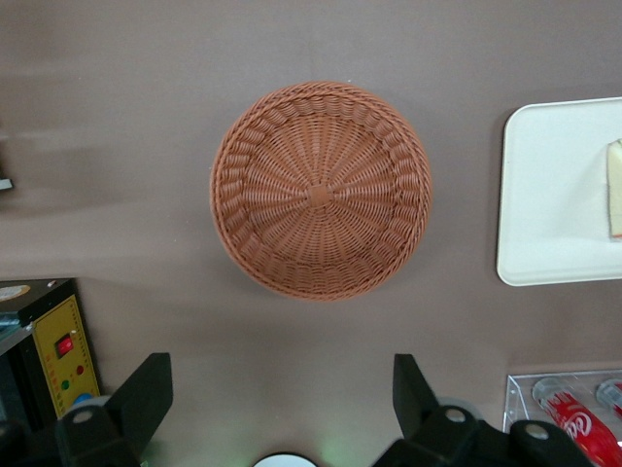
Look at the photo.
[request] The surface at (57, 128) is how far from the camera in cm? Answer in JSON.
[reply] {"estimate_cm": 53.0}
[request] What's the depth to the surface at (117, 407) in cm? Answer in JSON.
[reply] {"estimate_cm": 11.2}
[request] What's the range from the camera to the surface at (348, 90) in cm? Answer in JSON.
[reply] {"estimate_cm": 45.6}
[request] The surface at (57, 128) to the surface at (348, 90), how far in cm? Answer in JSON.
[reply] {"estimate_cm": 41.2}
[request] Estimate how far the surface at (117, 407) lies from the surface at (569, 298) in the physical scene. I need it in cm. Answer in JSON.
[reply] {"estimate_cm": 66.9}
